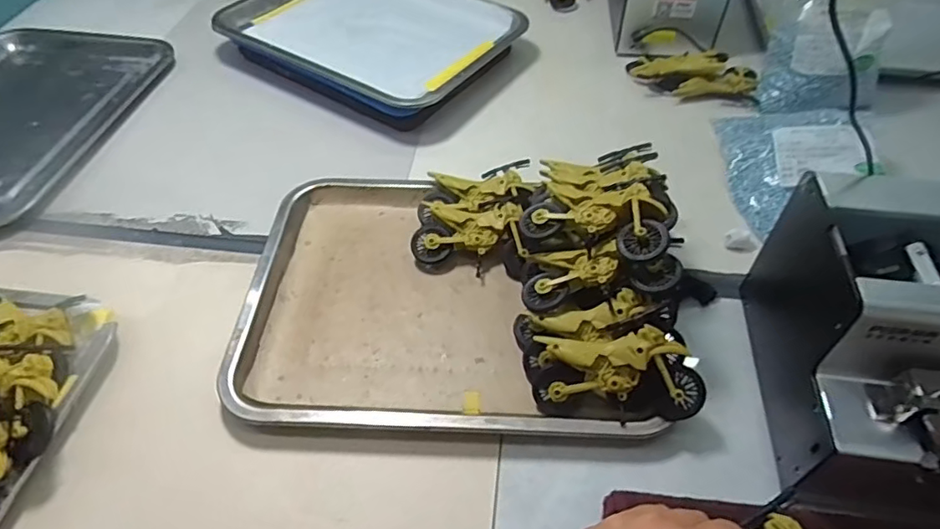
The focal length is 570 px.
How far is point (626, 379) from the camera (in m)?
0.399
